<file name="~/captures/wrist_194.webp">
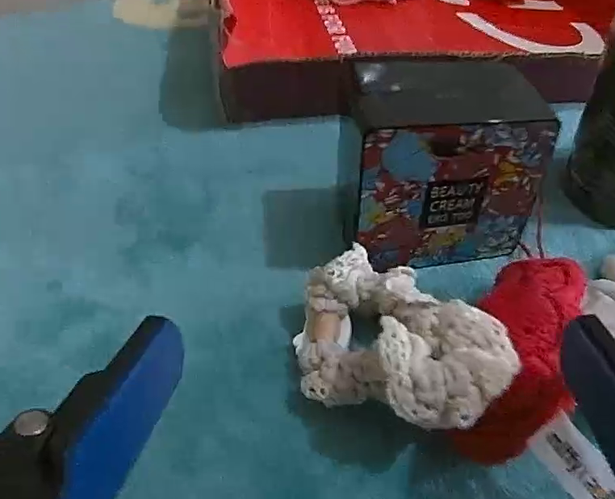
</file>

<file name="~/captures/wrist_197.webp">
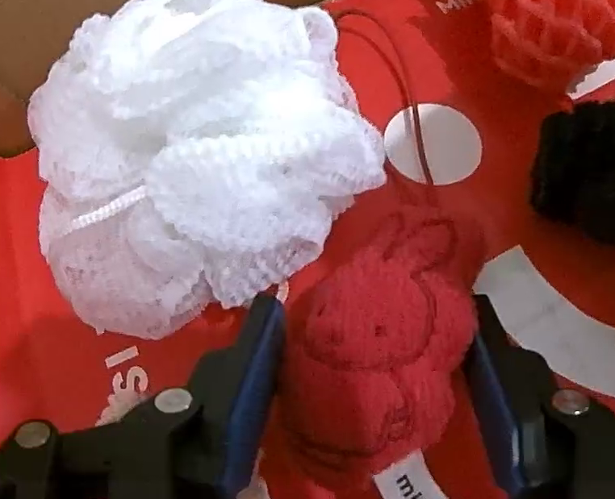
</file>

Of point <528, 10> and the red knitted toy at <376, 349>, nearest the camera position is the red knitted toy at <376, 349>.
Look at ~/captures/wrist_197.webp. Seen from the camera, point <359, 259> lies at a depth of 115 mm.
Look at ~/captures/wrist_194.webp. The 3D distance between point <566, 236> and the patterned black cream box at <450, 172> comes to 82 mm.
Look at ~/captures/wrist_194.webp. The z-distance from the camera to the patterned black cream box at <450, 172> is 150 mm.
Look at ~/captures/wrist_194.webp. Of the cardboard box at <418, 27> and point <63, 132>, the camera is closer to point <63, 132>.
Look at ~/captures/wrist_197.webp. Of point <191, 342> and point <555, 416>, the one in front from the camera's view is point <555, 416>.
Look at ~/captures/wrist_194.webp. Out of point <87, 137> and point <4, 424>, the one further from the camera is point <87, 137>.
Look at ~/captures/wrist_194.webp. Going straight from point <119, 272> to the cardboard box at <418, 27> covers 270 mm.
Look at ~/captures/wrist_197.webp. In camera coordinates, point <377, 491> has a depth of 119 mm.
